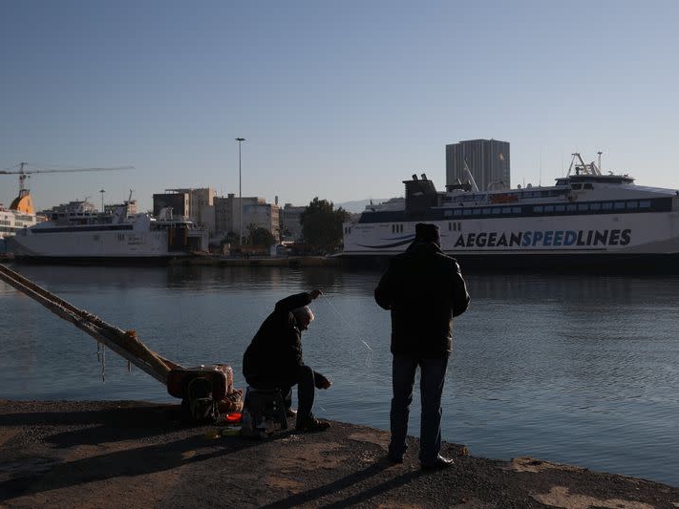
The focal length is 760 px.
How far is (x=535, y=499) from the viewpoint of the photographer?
5.22 m

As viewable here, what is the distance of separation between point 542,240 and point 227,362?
51.4 meters

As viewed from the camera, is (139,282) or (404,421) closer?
(404,421)

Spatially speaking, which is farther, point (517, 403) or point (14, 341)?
point (14, 341)

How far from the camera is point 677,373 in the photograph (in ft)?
45.7

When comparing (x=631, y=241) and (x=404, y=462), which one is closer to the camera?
(x=404, y=462)

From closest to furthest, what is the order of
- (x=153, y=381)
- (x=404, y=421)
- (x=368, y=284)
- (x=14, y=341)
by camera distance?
(x=404, y=421), (x=153, y=381), (x=14, y=341), (x=368, y=284)

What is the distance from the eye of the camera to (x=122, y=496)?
5196 millimetres

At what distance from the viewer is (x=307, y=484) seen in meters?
5.47

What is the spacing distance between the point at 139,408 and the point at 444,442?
3.38m

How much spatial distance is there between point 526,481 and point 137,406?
4692 mm

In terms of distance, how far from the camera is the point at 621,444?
28.4ft

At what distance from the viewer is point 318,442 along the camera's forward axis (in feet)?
22.0

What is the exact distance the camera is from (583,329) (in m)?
22.3

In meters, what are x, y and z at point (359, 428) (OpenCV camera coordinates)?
(0.20, 1.69, 7.43)

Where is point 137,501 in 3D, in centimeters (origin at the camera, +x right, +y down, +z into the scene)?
(-134, 164, 509)

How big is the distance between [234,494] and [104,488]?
93cm

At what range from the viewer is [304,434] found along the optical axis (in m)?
7.07

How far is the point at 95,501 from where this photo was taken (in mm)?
5072

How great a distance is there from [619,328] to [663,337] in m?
2.80

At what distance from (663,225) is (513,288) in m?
21.4

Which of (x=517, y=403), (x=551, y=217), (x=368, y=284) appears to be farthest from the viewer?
(x=551, y=217)

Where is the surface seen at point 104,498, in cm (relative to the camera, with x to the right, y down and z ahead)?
(-158, 164, 516)
